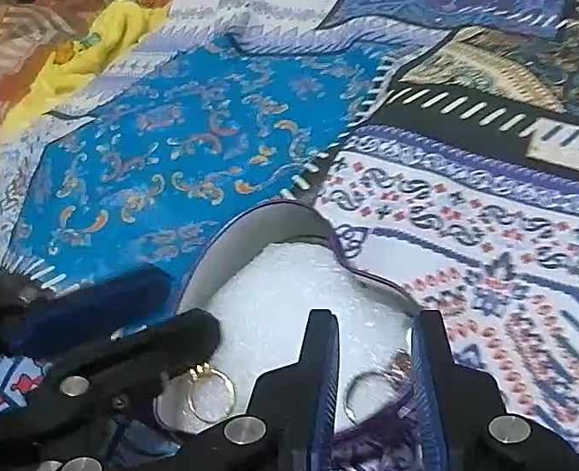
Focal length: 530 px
| sensor-to-spot at (360, 206) distance | 236 mm |
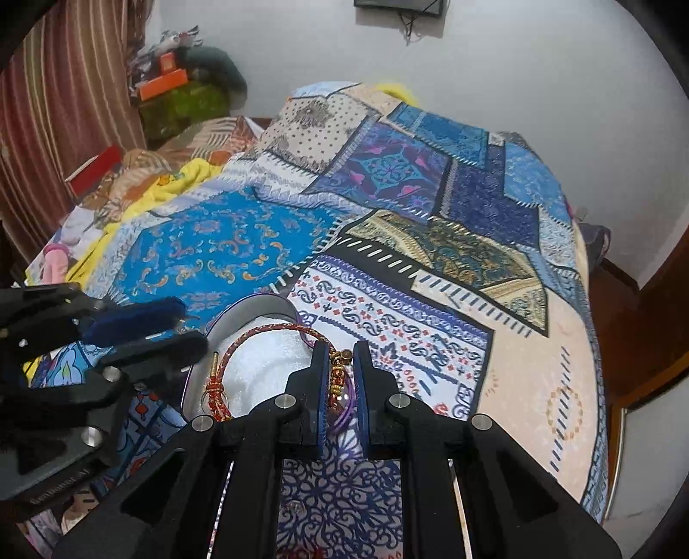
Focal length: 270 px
| sensor-to-spot at (488, 352) distance | 188 mm |
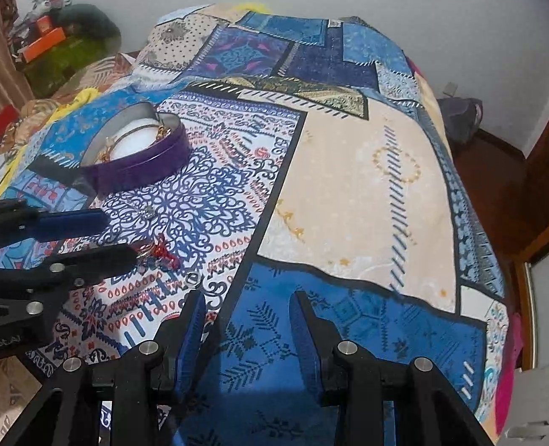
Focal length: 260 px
| sensor-to-spot at (80, 425) distance | 34 mm |
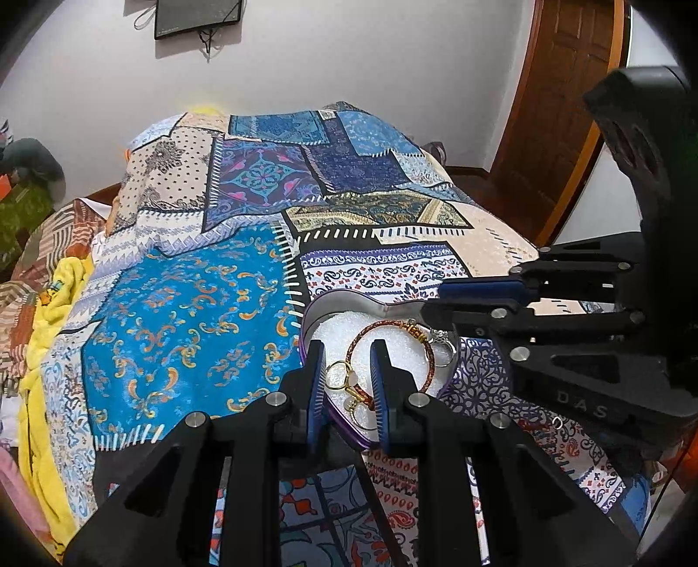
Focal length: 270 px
| sensor-to-spot at (263, 389) distance | 154 mm |
